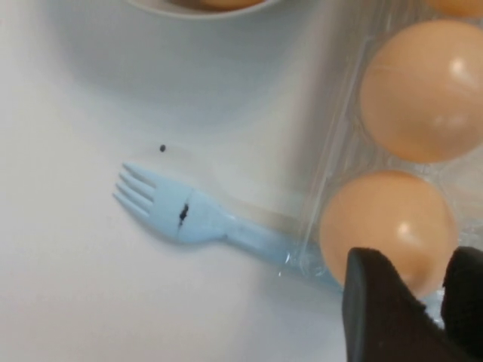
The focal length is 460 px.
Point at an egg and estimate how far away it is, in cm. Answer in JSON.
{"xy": [421, 94], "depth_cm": 12.7}
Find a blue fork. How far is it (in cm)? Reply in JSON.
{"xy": [183, 214], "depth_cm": 20.6}
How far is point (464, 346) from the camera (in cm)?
10.9
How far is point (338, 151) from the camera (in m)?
0.196
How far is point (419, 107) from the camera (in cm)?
12.8
